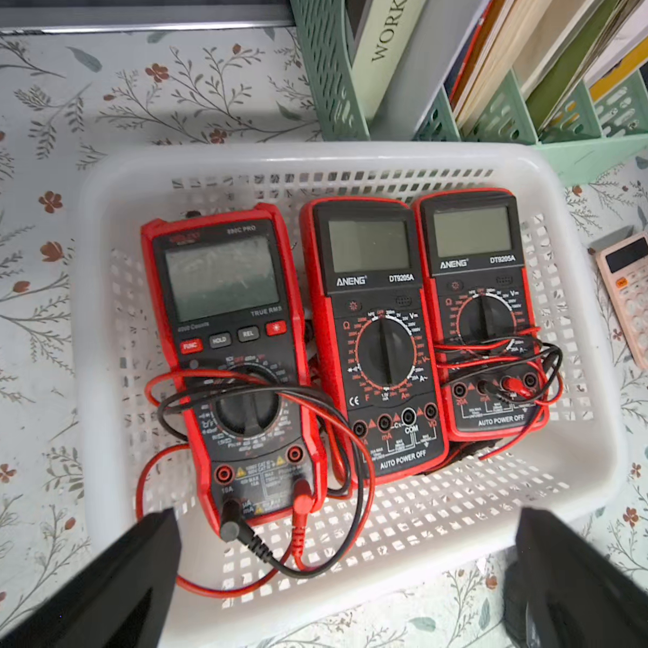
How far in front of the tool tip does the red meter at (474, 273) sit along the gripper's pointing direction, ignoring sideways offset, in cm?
Around 21.1 cm to go.
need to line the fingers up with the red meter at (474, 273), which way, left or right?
I'd say right.
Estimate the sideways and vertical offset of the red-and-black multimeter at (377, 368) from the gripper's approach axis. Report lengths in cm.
To line the gripper up with the red-and-black multimeter at (377, 368) in its own frame, it should move 2.4 cm right and 4.9 cm down.
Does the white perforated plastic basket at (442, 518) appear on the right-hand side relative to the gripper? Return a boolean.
true
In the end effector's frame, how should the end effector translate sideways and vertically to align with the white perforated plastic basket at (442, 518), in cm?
The gripper should go 6.8 cm right and 13.5 cm down.
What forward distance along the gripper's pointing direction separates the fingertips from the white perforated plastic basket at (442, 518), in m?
Still 0.103 m.
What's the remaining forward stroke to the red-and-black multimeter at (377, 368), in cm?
Something like 14.6 cm.
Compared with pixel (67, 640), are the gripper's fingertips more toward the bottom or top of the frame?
The gripper's fingertips are closer to the top edge than pixel (67, 640).
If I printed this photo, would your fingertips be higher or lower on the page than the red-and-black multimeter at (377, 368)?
The fingertips are lower in the photo.
